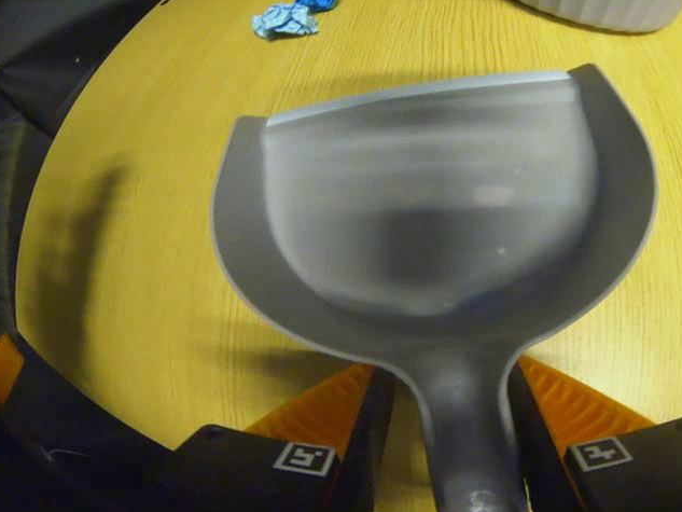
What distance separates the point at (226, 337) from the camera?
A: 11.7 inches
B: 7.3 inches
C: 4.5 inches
B
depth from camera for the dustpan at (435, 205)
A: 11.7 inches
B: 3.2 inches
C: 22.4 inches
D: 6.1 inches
D
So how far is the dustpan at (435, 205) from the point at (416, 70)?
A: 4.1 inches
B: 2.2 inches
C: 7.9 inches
A
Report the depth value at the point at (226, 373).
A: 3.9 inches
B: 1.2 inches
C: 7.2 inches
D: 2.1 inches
C
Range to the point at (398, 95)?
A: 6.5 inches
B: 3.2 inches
A
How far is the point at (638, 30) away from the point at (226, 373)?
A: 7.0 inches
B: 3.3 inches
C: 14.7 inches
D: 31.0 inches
C
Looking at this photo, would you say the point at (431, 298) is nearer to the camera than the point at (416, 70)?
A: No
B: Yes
B
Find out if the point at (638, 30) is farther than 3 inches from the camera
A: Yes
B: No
A
